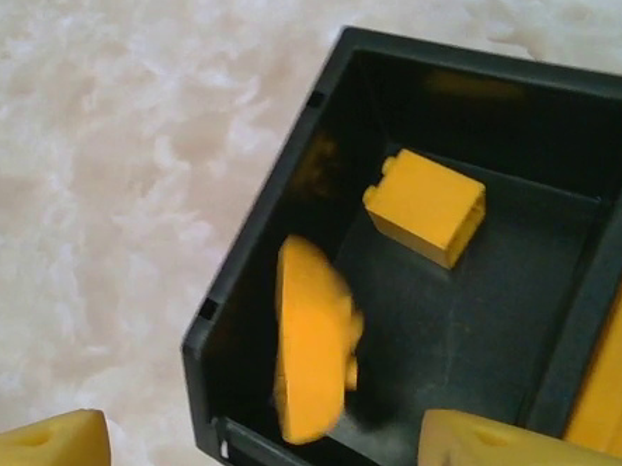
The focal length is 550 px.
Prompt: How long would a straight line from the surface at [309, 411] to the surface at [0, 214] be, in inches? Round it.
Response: Going straight from the surface at [309, 411] to the surface at [0, 214] covers 11 inches.

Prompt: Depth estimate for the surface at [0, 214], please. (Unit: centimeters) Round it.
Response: From where the picture was taken, the surface at [0, 214] is about 35 centimeters away.

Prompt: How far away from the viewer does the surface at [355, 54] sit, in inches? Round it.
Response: From where the picture was taken, the surface at [355, 54] is about 9 inches away.

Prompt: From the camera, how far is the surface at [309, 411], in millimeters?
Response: Measured from the camera, the surface at [309, 411] is 186 millimeters away.

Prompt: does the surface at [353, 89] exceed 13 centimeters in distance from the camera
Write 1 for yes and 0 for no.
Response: 1

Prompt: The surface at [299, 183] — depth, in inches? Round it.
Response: The distance between the lens and the surface at [299, 183] is 8 inches.

